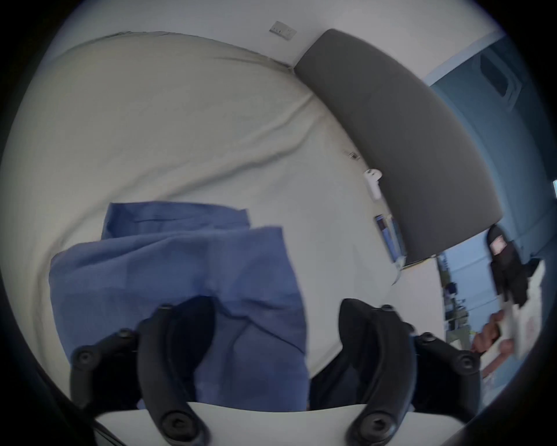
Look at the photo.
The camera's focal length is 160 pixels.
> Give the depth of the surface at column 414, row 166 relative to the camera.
around 51.7 centimeters
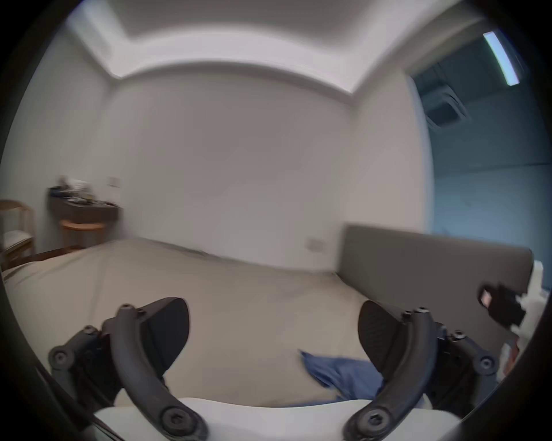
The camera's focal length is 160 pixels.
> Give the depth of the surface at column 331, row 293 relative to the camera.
around 101.3 centimeters
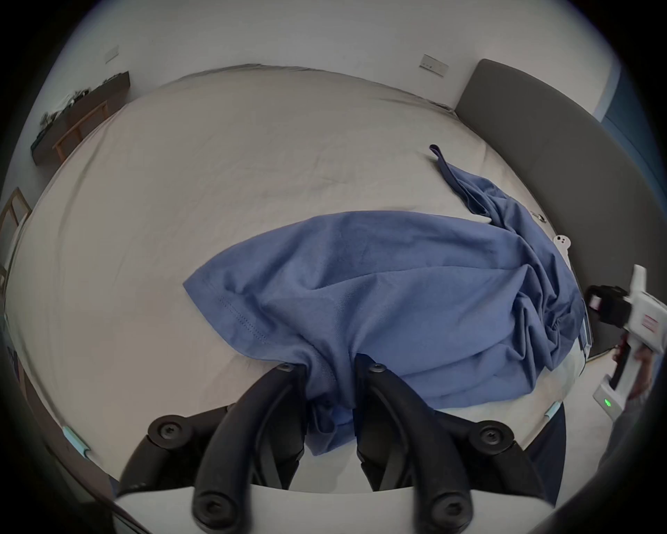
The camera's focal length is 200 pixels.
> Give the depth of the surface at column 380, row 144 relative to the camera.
around 29.9 centimeters
